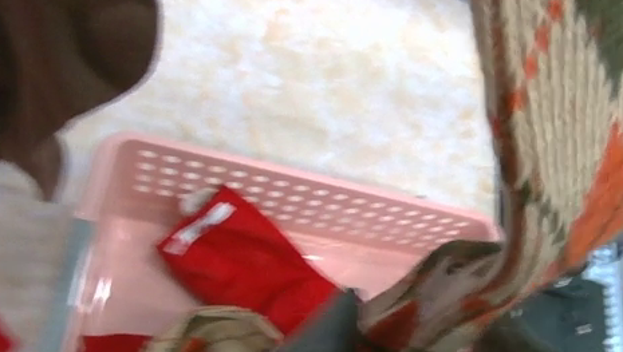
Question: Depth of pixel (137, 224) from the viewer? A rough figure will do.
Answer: 0.45 metres

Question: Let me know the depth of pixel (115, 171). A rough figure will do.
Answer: 0.40 metres

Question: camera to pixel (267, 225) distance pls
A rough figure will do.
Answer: 0.44 metres

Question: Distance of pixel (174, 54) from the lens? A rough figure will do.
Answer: 0.54 metres

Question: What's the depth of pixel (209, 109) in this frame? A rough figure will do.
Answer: 0.52 metres

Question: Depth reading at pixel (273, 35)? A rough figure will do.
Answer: 0.58 metres

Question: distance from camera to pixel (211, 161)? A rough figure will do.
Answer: 0.41 metres

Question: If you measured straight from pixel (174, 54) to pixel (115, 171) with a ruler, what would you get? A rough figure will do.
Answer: 0.17 metres

